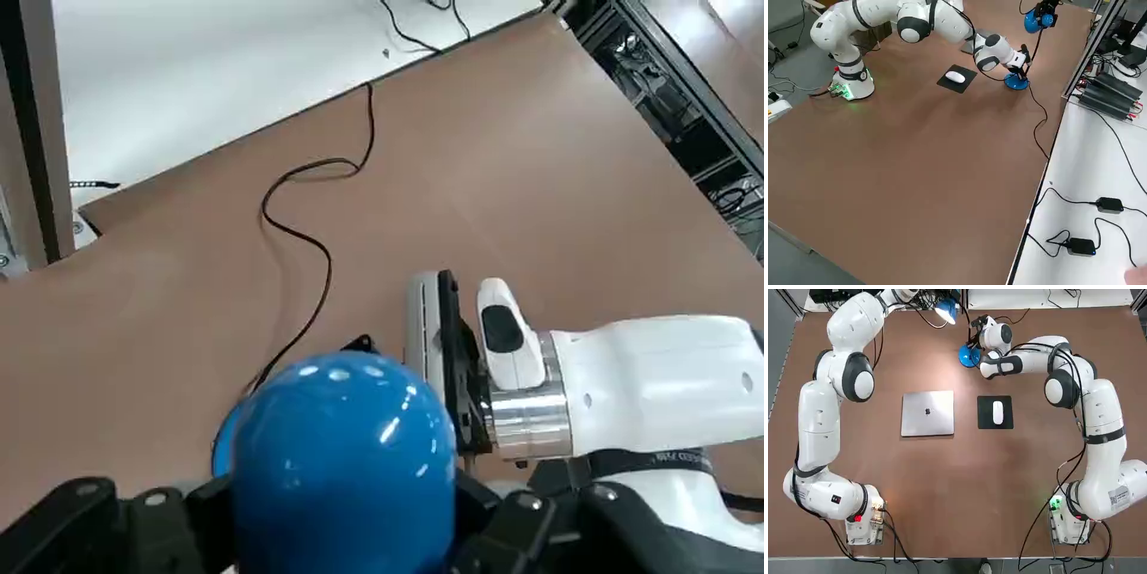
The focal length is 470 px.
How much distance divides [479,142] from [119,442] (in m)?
0.654

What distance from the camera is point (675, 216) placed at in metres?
1.017

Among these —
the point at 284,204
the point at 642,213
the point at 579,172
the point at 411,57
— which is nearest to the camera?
the point at 284,204

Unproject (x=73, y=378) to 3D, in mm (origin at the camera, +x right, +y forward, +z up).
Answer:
(-247, 364, -67)

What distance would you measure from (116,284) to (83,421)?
0.391 feet

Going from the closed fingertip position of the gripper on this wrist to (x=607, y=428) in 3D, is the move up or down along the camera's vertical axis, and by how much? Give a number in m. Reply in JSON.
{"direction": "down", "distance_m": 0.034}

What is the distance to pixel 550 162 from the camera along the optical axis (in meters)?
0.851

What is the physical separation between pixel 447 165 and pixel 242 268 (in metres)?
0.372

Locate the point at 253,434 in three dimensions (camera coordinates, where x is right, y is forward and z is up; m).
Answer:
(-0.031, 0.110, -0.034)

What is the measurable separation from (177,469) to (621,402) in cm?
33.5

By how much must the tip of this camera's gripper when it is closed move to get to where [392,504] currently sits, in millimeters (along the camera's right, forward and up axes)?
(10, -51, 3)

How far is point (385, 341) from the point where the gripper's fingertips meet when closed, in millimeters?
365

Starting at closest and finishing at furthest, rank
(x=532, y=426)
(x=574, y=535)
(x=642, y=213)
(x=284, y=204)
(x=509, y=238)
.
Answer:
(x=574, y=535)
(x=532, y=426)
(x=284, y=204)
(x=509, y=238)
(x=642, y=213)

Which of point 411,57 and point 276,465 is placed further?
point 411,57

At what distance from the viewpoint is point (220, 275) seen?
1.500 ft

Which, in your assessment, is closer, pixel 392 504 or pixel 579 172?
pixel 392 504

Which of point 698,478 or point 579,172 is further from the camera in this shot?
point 579,172

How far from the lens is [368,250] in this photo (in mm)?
561

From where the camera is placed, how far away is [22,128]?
0.251 m

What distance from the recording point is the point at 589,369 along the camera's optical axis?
0.955ft

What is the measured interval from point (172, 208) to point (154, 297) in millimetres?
98

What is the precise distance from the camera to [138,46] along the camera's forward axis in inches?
20.45

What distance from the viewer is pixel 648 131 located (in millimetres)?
1141

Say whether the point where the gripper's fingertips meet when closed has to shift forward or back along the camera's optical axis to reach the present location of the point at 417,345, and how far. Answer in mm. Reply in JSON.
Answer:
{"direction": "forward", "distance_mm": 122}

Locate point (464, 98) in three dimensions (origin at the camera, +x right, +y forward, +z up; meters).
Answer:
(0.139, 0.796, 0.336)

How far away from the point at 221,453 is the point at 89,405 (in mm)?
109

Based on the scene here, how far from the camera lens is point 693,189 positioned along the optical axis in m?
1.128
